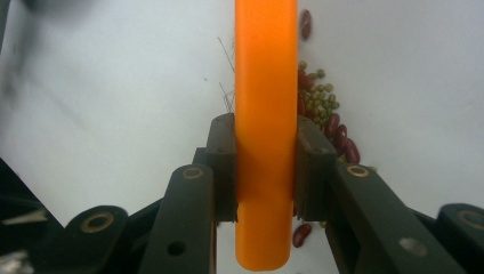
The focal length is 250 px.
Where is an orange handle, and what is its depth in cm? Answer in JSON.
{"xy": [266, 31], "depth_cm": 7.4}
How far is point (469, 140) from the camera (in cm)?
11.8
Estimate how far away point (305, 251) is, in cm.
15.4
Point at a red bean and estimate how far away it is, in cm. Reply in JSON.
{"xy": [303, 231], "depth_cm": 15.1}
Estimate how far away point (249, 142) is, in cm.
7.9
